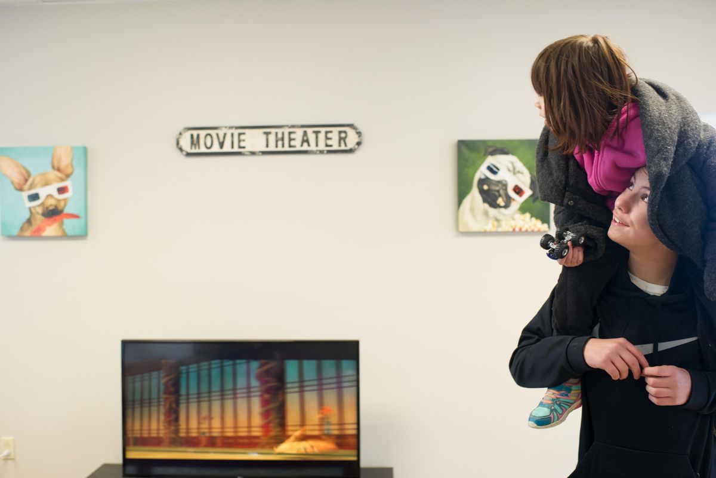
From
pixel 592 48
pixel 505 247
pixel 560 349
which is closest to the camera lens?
pixel 592 48

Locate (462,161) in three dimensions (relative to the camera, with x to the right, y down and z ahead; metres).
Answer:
(0.45, -0.33, 2.38)

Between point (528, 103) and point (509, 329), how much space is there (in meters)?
0.98

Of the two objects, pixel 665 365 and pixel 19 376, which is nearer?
pixel 665 365

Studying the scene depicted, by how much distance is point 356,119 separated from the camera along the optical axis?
7.98 feet

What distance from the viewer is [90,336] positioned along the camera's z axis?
2.50 m

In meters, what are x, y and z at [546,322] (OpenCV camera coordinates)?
(0.37, 0.16, 1.09)

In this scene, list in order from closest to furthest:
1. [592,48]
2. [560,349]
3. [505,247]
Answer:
1. [592,48]
2. [560,349]
3. [505,247]

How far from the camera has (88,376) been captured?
2506mm

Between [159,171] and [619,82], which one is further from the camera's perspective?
[159,171]

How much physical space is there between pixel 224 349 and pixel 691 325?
1.65 metres

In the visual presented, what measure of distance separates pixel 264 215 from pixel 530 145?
46.8 inches

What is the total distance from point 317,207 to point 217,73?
74 cm

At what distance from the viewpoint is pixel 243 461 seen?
2146 millimetres

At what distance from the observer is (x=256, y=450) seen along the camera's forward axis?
2.14 m

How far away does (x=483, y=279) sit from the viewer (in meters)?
2.43

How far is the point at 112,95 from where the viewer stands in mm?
2490

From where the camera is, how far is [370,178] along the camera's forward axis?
2434mm

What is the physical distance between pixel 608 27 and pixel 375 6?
1.01 meters

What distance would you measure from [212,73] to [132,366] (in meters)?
1.29

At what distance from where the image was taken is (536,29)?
2398 mm

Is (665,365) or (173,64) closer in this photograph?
(665,365)

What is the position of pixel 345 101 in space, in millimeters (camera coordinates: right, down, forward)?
(-56, -601, 2430)
